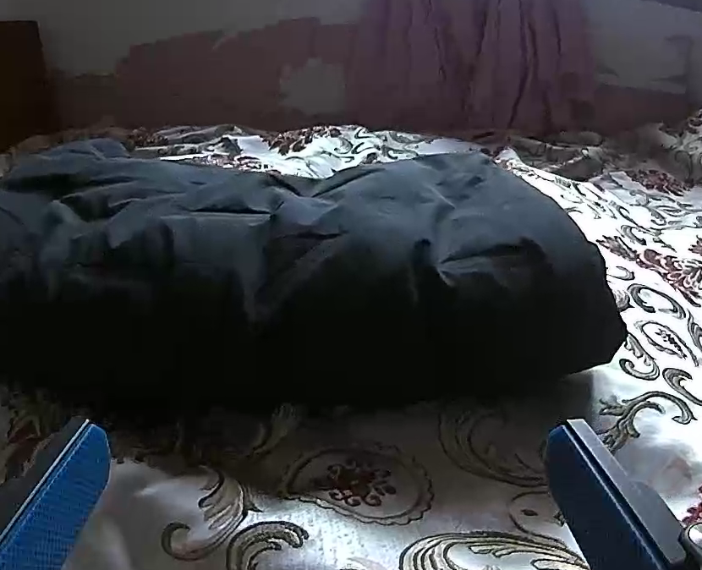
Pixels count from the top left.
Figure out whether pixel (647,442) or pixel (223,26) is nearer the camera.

pixel (647,442)

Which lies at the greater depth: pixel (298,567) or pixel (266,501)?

pixel (266,501)

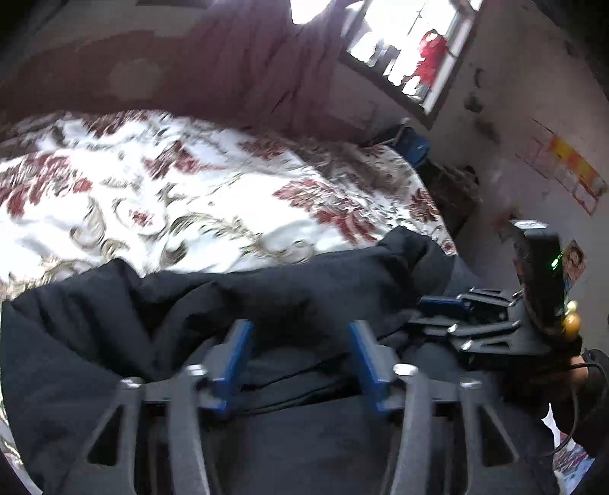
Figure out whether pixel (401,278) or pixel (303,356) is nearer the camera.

pixel (303,356)

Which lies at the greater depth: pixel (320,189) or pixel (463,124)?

pixel (463,124)

